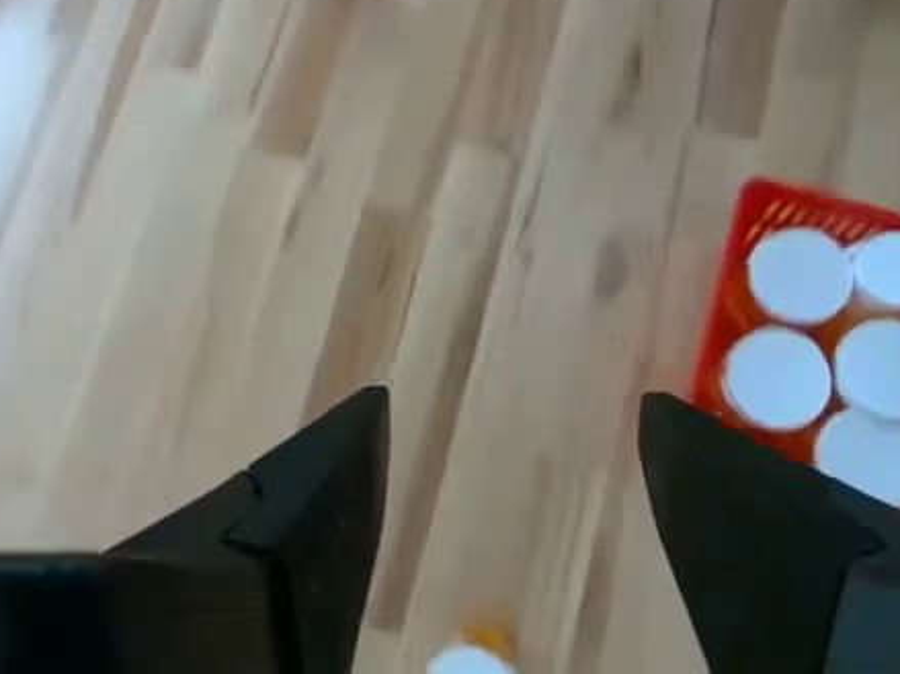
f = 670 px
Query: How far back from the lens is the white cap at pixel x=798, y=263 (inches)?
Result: 12.2
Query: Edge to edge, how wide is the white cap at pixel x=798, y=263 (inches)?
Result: 1.8
